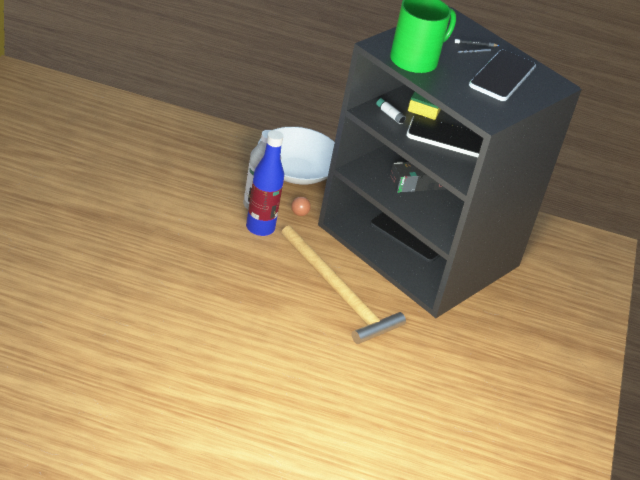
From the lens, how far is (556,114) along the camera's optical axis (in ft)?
7.406

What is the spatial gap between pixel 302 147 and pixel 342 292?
462mm

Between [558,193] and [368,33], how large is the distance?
1.008 meters

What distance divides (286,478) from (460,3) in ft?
10.161

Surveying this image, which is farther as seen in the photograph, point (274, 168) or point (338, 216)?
point (338, 216)

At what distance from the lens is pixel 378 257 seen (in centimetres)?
248.9

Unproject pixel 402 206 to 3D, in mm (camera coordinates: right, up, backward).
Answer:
(159, 65, -2394)

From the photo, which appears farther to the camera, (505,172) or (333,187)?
(333,187)

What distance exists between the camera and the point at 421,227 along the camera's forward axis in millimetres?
2355

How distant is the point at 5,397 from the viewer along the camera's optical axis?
82.27 inches

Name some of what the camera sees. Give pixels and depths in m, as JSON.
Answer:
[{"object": "ball", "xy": [300, 206], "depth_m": 2.542}, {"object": "mug", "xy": [421, 34], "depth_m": 2.179}]

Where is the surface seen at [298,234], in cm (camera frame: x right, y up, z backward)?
(-4.3, 1.1, -248.8)

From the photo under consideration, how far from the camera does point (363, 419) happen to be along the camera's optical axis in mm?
2177

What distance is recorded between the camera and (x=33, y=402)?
209.1 cm

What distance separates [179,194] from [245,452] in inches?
26.69

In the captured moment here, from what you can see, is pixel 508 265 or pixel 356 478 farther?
pixel 508 265

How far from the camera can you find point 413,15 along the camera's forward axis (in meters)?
2.249

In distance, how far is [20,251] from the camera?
7.745ft
